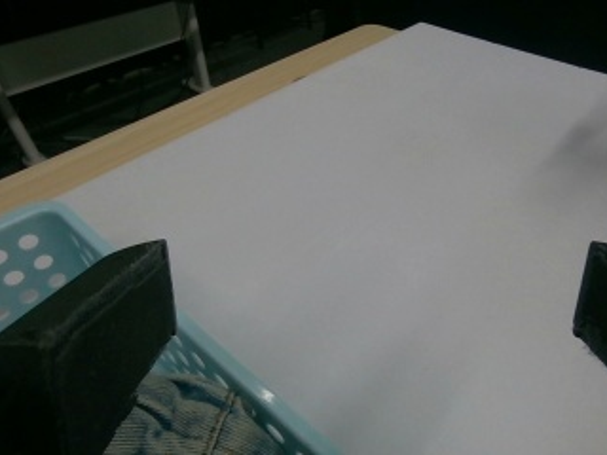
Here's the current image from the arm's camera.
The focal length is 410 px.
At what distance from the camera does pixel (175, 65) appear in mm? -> 2137 millimeters
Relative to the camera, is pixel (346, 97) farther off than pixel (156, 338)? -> Yes
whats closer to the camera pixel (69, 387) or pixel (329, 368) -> Pixel (69, 387)
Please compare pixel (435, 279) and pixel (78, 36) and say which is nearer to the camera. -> Pixel (435, 279)
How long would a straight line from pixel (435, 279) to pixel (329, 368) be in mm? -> 101 millimeters
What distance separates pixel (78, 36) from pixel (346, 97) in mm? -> 1401 millimeters
